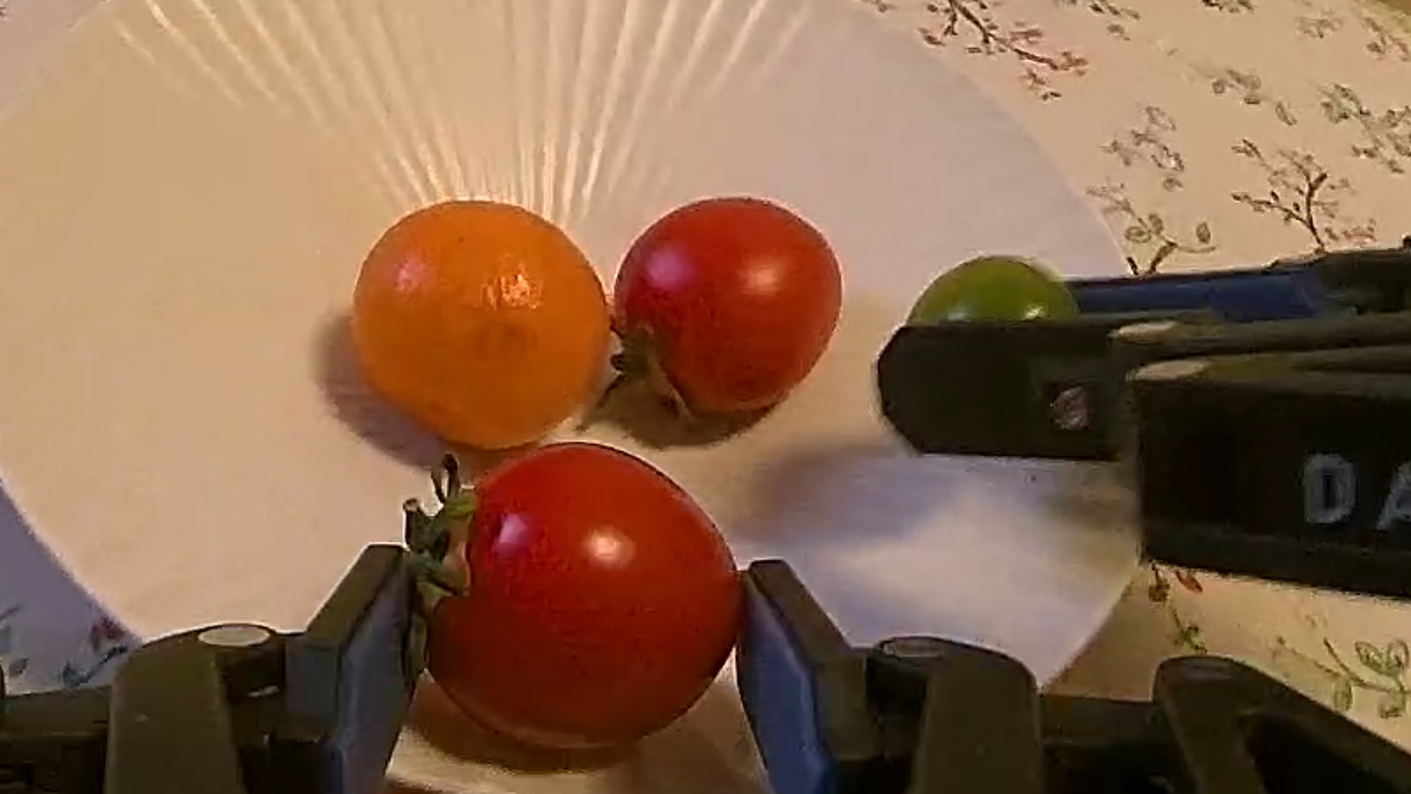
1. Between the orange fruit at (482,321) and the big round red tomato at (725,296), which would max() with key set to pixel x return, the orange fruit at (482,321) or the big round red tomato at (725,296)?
The big round red tomato.
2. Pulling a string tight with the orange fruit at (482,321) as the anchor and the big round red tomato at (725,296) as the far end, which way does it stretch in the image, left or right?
Right.
